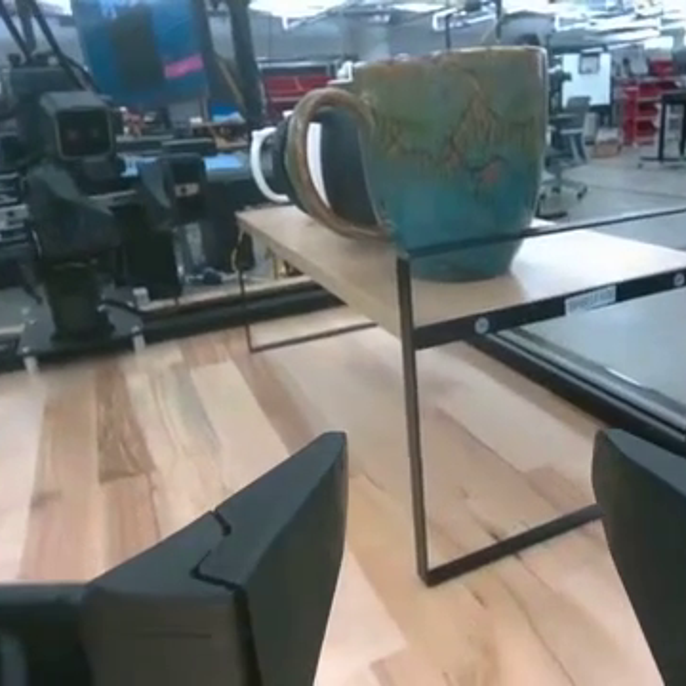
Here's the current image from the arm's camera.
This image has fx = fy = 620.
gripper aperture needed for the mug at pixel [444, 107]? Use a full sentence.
The span of the mug at pixel [444, 107] from edge to edge is 8.9 centimeters.

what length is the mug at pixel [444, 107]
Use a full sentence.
The overall length of the mug at pixel [444, 107] works out to 13.0 centimeters.

